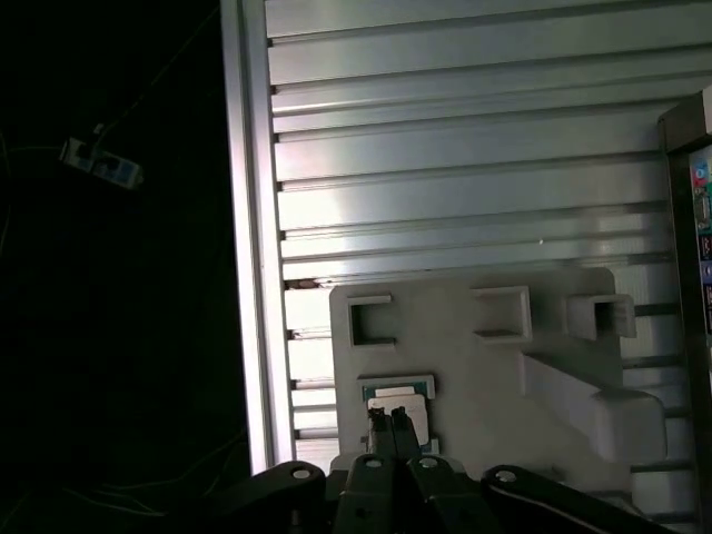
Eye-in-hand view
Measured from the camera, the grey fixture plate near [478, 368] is 33.4 cm away.
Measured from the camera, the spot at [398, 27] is 35.0 cm away.
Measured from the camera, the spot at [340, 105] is 35.2 cm away.
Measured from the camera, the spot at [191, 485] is 118.8 cm away.
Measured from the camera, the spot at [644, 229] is 33.3 cm away.
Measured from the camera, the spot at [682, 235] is 31.4 cm away.
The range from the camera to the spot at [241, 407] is 118.2 cm.
